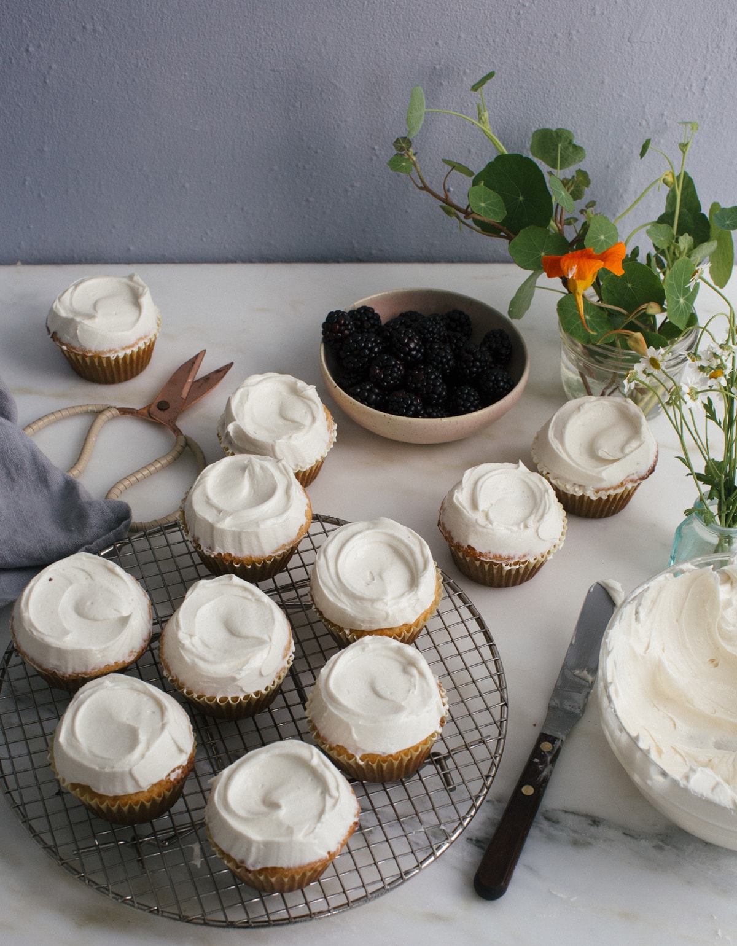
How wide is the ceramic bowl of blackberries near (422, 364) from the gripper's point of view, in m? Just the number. 0.145
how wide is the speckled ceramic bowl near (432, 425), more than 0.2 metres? no
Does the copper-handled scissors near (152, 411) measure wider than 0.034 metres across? yes
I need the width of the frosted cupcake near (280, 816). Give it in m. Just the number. 0.076
